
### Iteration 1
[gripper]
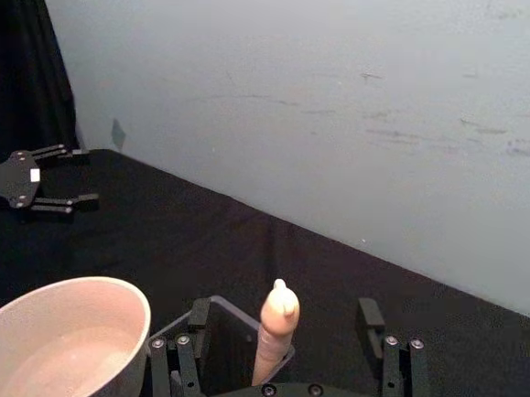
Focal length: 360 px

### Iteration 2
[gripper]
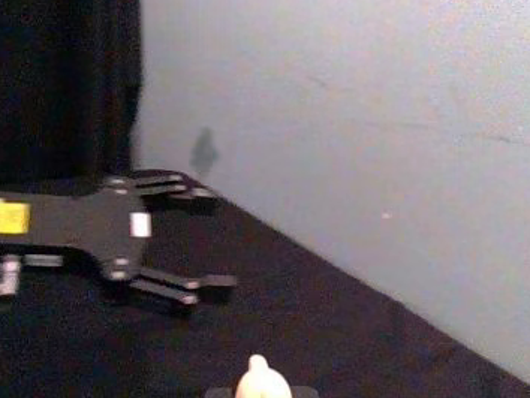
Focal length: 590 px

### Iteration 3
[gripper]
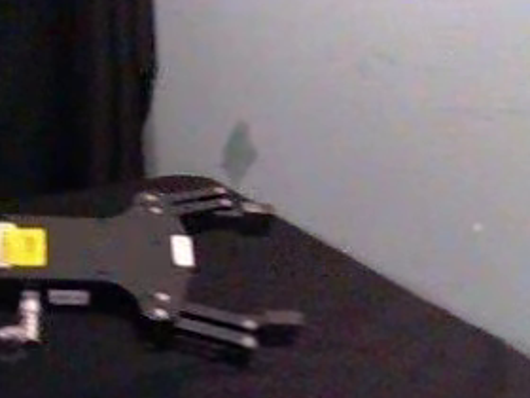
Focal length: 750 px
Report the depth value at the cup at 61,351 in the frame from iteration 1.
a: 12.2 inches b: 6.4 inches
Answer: a
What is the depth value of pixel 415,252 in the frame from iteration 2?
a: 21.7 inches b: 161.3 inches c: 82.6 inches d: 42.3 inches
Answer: a
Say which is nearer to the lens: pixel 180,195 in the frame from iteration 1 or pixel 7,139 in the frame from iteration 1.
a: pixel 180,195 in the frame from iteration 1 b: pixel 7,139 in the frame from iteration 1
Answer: a
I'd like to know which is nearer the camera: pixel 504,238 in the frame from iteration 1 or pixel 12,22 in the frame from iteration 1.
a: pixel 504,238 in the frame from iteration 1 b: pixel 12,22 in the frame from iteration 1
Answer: a
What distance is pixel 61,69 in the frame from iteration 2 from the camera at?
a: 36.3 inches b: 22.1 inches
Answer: a
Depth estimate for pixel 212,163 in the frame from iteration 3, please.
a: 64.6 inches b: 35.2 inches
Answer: b
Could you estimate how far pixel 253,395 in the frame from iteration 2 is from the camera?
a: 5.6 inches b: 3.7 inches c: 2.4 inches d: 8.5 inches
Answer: a
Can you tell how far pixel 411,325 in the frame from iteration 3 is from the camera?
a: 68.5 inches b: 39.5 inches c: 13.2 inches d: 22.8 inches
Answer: d
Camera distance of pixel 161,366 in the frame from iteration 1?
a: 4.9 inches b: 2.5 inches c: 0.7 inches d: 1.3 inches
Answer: a
